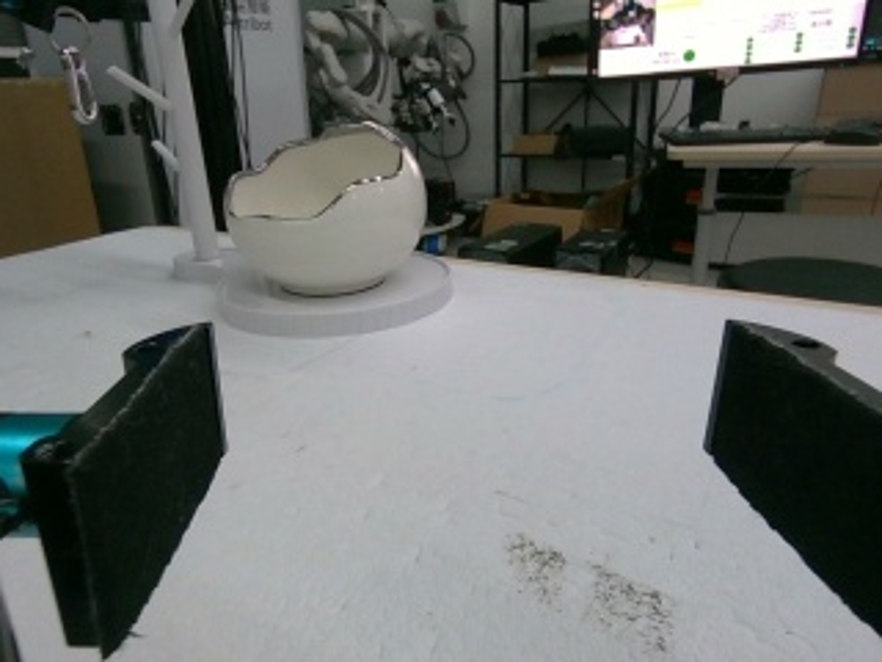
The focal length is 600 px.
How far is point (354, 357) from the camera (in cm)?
33.1
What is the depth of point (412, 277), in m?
0.417
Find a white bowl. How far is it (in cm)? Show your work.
Position in the image: (340, 219)
Edge pixels: (236, 244), (423, 185)
Size in the image = √((423 − 236)² + (244 − 185)²) = 196 px
Real size ≈ 12.4 cm
Depth = focal length × real size ÷ size in the image = 600 × 12.4 ÷ 196 = 38.0 cm
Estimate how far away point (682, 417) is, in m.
0.254
